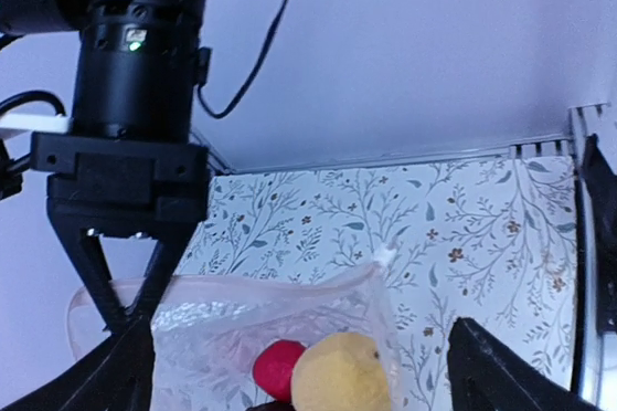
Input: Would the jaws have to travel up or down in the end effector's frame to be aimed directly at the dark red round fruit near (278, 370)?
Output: down
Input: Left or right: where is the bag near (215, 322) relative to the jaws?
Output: left
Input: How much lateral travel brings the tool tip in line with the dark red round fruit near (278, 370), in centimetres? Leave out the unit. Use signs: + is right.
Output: -2.1
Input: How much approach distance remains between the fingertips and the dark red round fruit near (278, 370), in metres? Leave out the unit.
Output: 0.139
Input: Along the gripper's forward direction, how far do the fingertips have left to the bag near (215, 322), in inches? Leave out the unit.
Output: 2.3
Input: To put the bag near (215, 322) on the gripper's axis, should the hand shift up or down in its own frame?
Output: down
